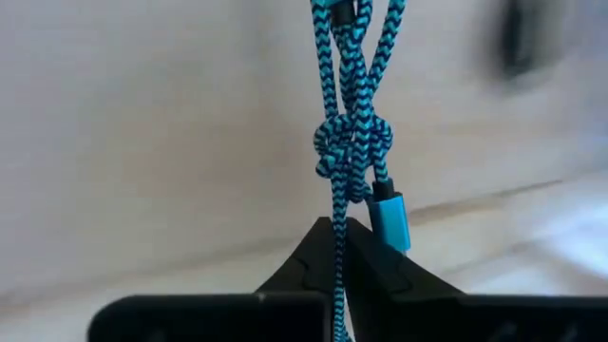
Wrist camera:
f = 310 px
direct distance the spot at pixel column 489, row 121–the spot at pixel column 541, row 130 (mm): 52
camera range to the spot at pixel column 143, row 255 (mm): 113
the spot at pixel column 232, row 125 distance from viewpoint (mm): 112
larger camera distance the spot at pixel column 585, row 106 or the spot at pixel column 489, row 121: spot at pixel column 585, row 106
